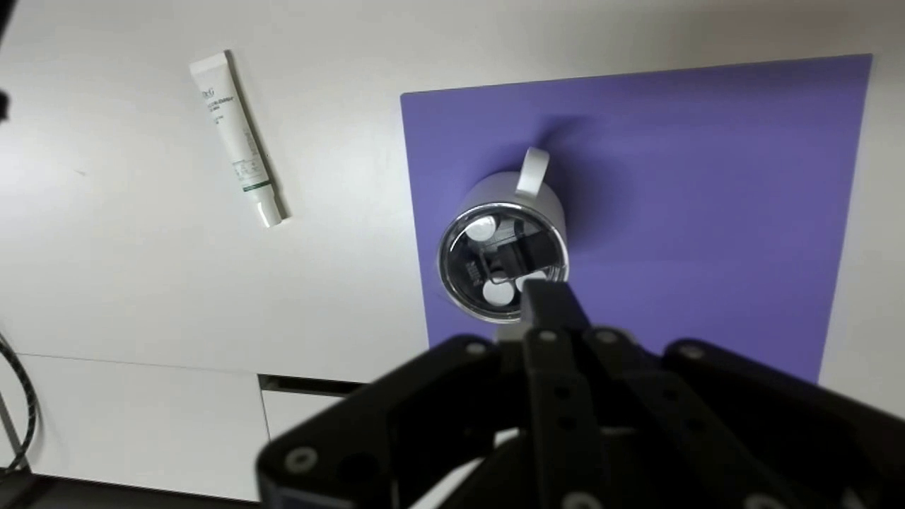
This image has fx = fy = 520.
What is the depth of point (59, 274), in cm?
52.4
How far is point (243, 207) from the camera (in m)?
0.462
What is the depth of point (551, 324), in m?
0.136
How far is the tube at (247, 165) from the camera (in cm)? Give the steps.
Actual size ≈ 14.1 cm
Opposite edges: (206, 58), (271, 226)
Size in pixels = √((271 - 206)² + (226 - 58)²) = 180 px
Depth = focal length · actual size / size in pixels = 520 · 14.1 / 180 = 40.7 cm
